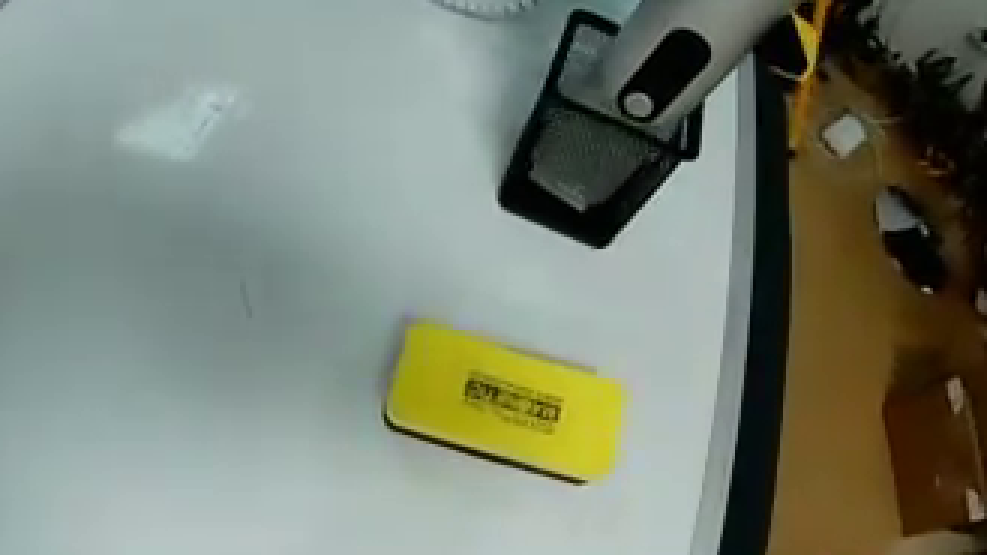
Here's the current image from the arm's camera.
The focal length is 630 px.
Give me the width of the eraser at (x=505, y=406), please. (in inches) 2.1
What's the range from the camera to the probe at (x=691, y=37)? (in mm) 225
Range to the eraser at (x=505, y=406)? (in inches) 11.2
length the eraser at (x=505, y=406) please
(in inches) 4.3
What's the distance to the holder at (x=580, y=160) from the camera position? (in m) 0.307
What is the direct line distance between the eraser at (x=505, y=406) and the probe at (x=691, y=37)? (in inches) 7.0
